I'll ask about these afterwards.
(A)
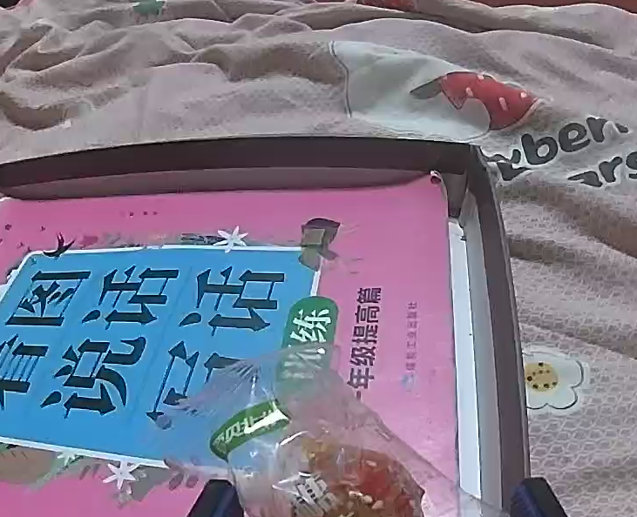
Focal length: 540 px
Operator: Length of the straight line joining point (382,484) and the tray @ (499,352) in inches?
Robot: 3 inches
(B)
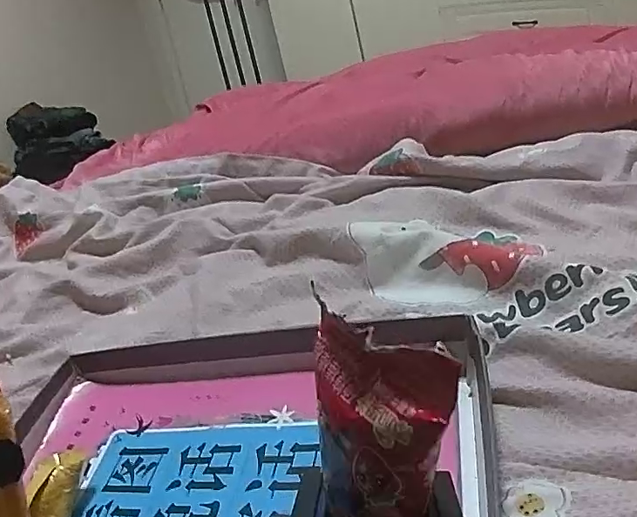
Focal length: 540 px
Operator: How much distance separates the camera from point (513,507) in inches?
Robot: 8 inches
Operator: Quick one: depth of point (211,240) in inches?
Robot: 22 inches
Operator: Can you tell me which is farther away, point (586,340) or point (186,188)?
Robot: Point (186,188)
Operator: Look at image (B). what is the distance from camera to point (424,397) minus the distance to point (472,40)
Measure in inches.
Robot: -49 inches
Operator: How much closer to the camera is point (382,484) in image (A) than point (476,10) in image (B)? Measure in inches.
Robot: 87 inches
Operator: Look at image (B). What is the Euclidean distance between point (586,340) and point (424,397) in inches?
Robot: 9 inches
